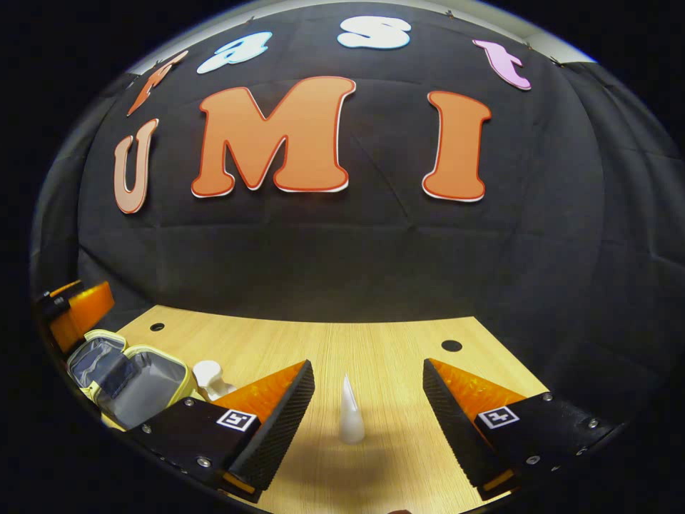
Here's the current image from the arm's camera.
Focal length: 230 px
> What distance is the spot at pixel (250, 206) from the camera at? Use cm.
Approx. 46.7 cm
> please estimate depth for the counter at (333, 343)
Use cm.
Approx. 52.9 cm
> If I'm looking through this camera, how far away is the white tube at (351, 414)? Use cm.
Approx. 21.1 cm
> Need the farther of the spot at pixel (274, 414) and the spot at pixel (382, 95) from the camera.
The spot at pixel (382, 95)
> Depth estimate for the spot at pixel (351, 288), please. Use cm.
Approx. 56.4 cm
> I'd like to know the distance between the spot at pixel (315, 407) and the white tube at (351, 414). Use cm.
Approx. 15.3 cm
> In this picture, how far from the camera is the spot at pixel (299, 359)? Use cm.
Approx. 46.2 cm
